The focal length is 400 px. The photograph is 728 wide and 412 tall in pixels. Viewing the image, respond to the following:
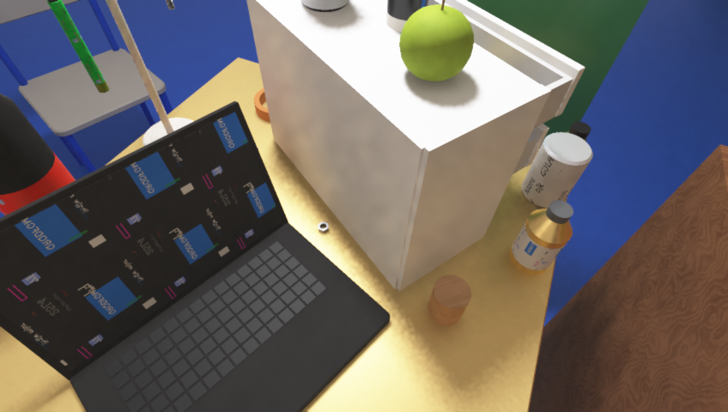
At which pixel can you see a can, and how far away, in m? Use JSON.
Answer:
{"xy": [556, 168], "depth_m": 0.613}

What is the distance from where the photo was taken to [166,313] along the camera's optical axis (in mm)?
534

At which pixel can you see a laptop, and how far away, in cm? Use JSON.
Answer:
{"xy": [180, 282], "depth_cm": 53.9}

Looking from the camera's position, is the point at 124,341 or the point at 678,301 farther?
the point at 678,301

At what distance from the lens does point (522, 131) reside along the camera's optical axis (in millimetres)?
455

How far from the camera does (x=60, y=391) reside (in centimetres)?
48.2

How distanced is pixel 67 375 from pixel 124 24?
1.568 feet

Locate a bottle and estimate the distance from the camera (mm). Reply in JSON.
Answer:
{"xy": [542, 238], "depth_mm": 537}

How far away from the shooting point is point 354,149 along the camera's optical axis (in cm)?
48.5

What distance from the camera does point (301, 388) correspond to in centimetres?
48.0

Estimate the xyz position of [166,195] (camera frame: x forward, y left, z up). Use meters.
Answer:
(0.487, 0.239, 0.013)

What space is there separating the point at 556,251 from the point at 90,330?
0.602m

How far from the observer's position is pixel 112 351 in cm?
50.1

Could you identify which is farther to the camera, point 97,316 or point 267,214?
point 267,214

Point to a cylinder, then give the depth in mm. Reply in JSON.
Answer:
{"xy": [449, 299], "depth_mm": 513}

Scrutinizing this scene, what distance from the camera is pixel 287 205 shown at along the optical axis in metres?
0.670

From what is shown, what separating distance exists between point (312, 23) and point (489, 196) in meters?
0.319

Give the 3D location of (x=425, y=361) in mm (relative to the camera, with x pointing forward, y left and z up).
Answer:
(516, -79, -200)

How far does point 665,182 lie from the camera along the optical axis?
2.019 m

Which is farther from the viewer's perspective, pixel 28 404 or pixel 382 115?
pixel 28 404

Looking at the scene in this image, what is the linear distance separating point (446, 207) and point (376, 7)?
28.6cm
